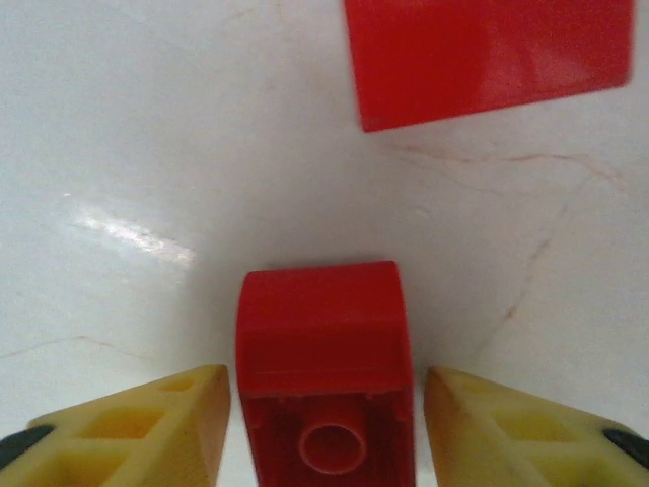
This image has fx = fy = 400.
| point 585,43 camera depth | 4.4 cm |
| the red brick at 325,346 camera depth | 7.2 cm |
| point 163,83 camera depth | 7.8 cm |
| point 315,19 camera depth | 7.3 cm |
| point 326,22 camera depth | 7.3 cm |
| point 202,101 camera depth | 7.9 cm |
